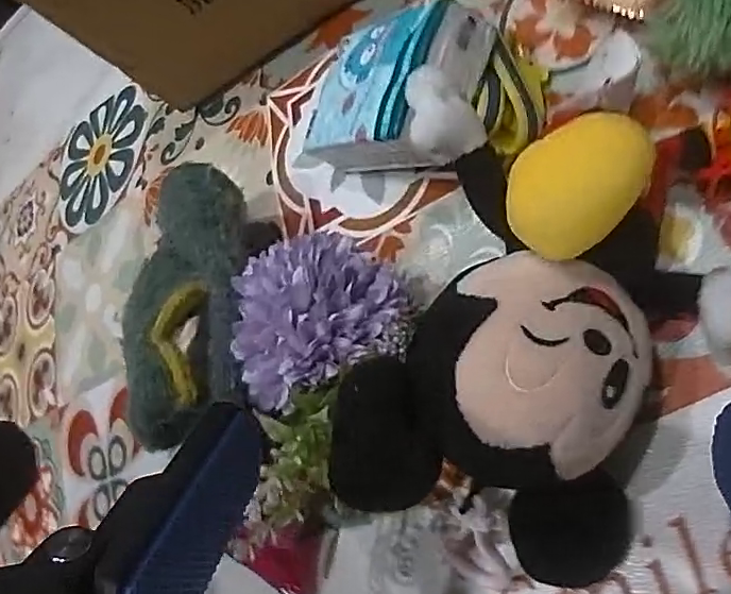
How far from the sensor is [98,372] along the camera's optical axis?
0.327 m

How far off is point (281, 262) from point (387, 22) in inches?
3.71

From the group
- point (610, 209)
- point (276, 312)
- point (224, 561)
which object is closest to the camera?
point (610, 209)

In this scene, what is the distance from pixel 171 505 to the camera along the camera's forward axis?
93 mm

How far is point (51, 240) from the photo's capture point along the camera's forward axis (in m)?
0.397

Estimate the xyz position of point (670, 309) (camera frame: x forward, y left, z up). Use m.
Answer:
(0.175, -0.088, -0.005)

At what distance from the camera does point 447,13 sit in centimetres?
19.2

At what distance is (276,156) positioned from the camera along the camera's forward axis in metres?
0.286

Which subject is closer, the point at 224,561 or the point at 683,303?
the point at 683,303

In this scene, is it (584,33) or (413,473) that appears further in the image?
(584,33)

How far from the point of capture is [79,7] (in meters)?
0.250

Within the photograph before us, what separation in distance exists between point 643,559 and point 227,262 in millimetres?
158

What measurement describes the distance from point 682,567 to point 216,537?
0.428 ft

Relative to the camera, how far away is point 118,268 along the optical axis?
13.35 inches

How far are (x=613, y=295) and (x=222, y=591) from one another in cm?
19.7

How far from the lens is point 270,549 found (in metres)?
0.217

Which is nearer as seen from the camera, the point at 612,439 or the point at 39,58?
the point at 612,439

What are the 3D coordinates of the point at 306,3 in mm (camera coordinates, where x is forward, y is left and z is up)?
(278, 31, 132)

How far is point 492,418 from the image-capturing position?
143mm

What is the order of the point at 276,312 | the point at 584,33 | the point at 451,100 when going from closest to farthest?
the point at 451,100 < the point at 276,312 < the point at 584,33

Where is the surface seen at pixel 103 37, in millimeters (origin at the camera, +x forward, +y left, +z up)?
(270, 126, 114)

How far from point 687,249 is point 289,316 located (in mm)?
119

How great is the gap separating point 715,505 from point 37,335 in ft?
1.237
